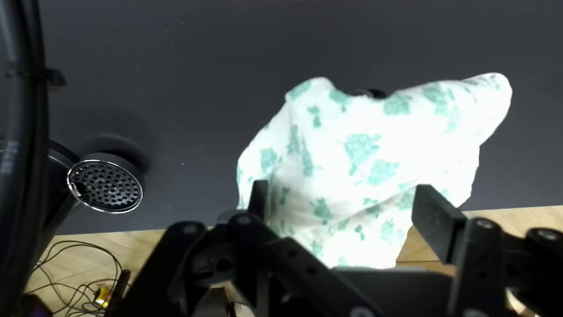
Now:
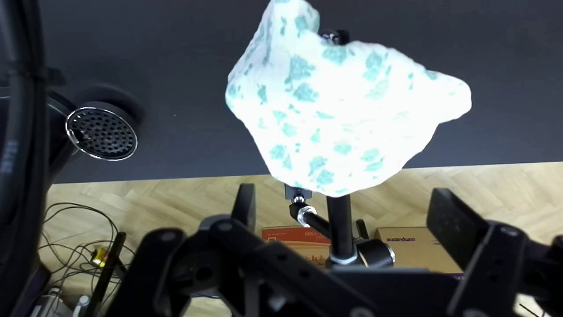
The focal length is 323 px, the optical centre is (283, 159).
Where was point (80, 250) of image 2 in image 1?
[83, 289]
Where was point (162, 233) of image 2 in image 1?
on the gripper
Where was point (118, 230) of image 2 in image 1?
[122, 268]
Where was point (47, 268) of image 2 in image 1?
[49, 309]
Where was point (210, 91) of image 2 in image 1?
[220, 139]
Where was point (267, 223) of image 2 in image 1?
hidden
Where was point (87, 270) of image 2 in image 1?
[90, 311]
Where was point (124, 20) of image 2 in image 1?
[131, 70]
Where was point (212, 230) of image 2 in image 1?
on the gripper
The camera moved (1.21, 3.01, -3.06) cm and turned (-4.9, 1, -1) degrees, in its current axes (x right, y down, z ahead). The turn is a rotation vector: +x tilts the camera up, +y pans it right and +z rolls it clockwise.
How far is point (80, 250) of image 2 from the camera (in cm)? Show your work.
Match in image 1: (83, 289)
Lens distortion: small
Corrected for the turn = (83, 289) rotated by (4.9, -1, 1) degrees = (79, 256)
Shift in y = 256 - 250 = 6 px, too small to triangulate
Depth ≈ 210.4 cm
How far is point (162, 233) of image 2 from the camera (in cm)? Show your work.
Match in image 1: it moves with the camera, so can't triangulate
Depth ≈ 10.7 cm
